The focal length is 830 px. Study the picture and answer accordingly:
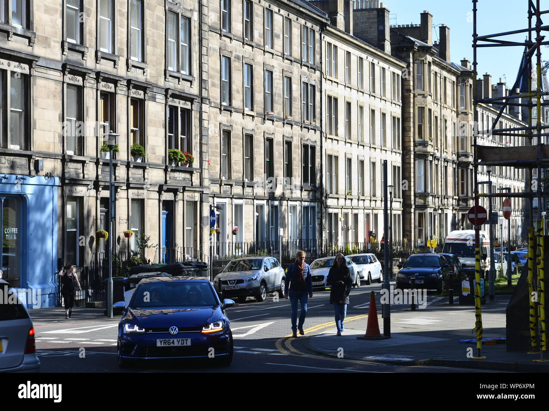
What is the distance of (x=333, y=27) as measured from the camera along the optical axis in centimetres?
5277

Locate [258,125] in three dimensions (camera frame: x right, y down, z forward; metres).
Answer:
(-0.81, -4.20, 43.66)

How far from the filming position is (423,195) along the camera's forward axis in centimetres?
6897

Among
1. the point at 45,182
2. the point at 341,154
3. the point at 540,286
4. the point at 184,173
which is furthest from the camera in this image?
the point at 341,154

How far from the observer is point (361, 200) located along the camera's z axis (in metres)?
58.2

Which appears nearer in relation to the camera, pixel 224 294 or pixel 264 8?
pixel 224 294

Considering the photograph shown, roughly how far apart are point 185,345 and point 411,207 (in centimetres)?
5631

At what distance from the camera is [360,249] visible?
55.9 meters

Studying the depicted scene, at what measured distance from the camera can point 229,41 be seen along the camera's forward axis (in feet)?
135

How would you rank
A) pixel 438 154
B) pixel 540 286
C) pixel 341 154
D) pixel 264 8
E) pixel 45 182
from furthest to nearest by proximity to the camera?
pixel 438 154 > pixel 341 154 > pixel 264 8 > pixel 45 182 > pixel 540 286

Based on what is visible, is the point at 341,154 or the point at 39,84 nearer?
the point at 39,84

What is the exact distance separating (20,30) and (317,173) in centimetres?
2622

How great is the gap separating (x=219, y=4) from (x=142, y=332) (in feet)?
97.5

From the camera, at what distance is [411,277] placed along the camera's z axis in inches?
1247

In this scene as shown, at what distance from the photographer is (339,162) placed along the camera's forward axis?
54365 mm

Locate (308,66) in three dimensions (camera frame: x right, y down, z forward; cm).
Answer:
(199, -823, 4946)

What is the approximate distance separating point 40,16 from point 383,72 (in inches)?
1502

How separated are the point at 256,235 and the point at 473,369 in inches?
1187

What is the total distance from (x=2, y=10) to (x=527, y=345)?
2004 centimetres

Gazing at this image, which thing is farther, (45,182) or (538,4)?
(45,182)

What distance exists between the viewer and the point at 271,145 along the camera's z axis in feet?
149

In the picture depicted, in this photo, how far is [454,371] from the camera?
13228mm

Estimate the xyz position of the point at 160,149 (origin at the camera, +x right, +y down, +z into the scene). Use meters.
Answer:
(-4.77, -2.33, 34.92)
